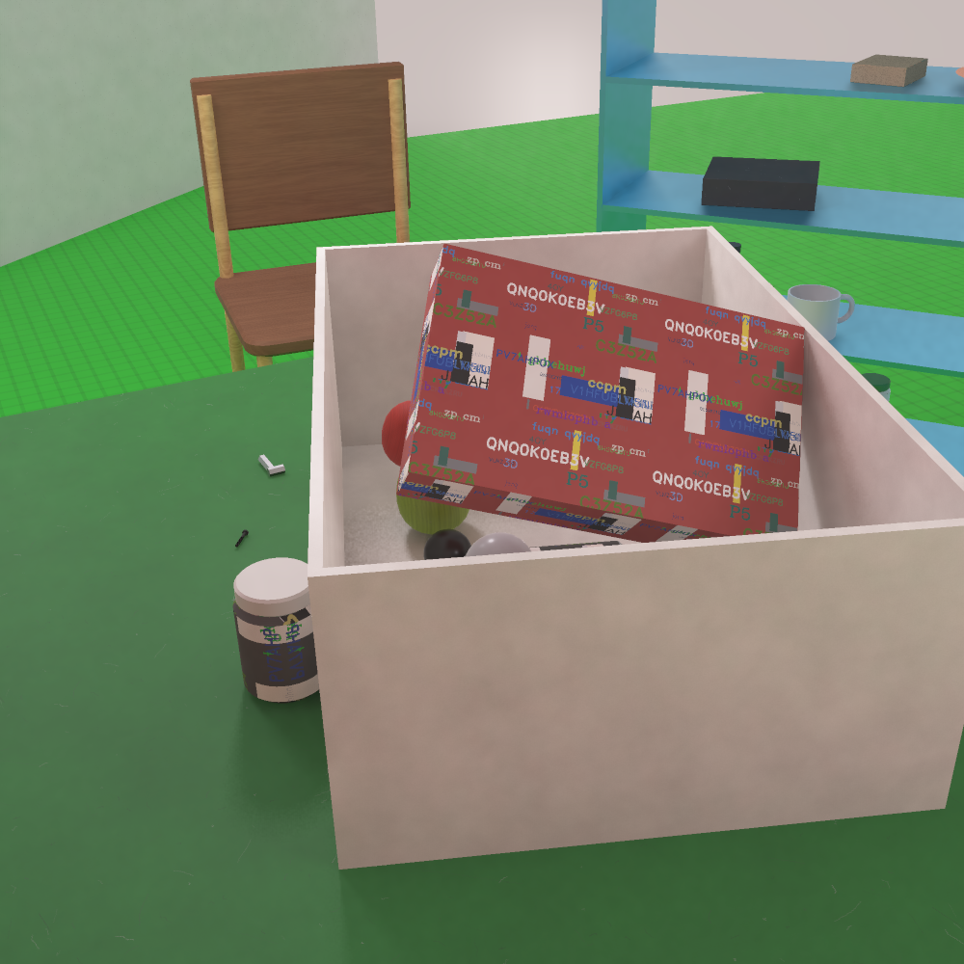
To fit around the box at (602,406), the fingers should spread 7.7 in.
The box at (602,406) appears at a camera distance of 34.9 in.
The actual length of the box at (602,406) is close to 11.9 in.
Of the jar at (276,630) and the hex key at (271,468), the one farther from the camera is the hex key.
